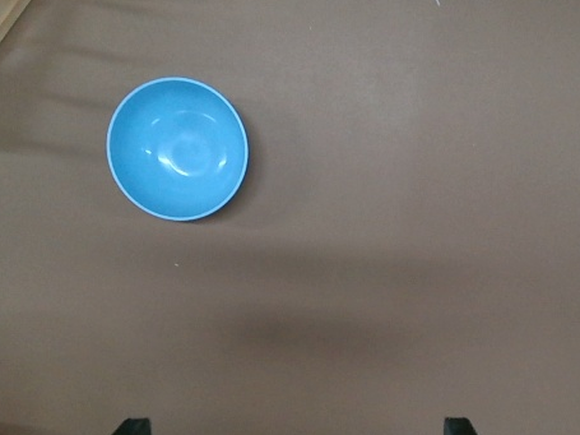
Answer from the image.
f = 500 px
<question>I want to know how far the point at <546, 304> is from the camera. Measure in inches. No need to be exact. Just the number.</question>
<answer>21</answer>
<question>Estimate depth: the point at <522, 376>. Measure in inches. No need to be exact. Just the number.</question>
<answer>21</answer>
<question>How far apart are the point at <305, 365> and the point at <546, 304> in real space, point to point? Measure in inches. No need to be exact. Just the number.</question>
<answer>11</answer>
